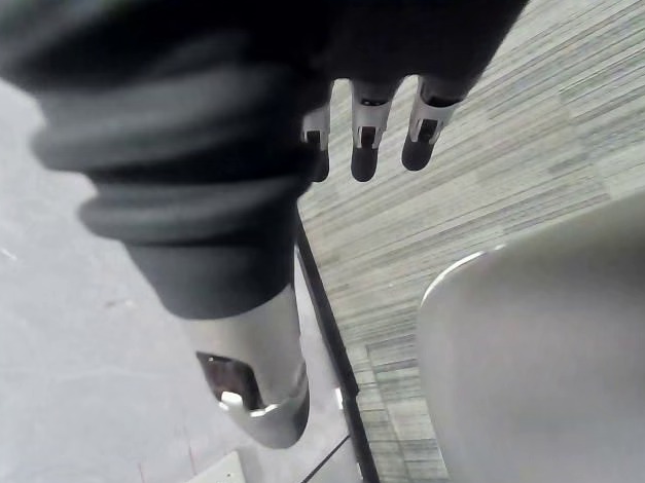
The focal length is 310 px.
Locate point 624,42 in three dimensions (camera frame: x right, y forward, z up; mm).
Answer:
(472, 490, 311)

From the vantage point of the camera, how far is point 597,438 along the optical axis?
0.141 m

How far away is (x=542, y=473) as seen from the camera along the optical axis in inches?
6.02

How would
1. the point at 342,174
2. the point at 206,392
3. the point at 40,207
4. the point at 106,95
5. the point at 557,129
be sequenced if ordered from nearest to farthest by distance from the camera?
the point at 106,95 < the point at 40,207 < the point at 206,392 < the point at 557,129 < the point at 342,174

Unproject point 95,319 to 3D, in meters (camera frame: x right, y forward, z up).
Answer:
(-0.266, 0.352, -0.091)

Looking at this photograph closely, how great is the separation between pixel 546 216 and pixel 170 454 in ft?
2.160

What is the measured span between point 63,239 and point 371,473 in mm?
720

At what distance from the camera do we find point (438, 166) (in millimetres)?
631

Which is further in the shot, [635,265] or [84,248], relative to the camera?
[84,248]

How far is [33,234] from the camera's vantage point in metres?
0.335

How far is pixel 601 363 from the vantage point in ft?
0.473

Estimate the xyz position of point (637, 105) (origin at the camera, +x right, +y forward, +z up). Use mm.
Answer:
(479, 480, 207)

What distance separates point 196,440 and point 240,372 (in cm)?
42.9

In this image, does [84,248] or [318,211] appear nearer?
[84,248]

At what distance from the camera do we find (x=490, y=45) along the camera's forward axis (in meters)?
0.076

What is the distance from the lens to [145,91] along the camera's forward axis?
0.040 metres

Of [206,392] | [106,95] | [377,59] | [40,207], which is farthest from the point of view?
[206,392]

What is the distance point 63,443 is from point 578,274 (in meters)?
0.445

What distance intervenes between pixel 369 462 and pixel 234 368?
0.765 metres

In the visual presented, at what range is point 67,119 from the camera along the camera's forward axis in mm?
43

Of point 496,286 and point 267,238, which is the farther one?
point 496,286

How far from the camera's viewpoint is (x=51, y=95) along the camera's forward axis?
41mm

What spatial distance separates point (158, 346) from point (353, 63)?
1.442 ft
